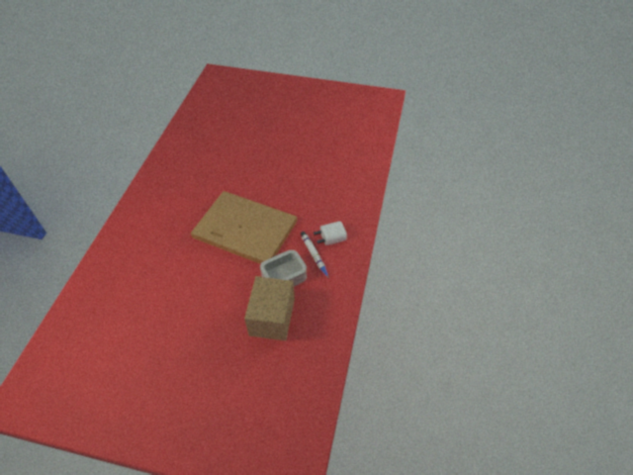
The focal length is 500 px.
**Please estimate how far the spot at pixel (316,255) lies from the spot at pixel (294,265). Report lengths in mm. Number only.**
45

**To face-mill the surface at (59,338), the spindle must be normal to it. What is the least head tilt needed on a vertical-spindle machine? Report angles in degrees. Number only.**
0

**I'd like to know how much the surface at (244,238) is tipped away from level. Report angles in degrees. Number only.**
0

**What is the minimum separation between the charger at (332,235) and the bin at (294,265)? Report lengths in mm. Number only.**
52

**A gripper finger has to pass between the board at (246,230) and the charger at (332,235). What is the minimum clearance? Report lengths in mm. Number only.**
46

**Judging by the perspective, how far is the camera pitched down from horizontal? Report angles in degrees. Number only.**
52

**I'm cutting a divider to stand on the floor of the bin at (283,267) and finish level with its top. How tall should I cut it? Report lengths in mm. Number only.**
24

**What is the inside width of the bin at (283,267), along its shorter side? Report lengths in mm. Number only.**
45

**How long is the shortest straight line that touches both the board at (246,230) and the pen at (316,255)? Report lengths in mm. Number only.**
21

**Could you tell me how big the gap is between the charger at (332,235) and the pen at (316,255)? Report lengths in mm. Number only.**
9

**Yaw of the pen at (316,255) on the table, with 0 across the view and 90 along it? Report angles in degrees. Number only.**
65

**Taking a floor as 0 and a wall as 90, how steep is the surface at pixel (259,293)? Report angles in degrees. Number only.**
0

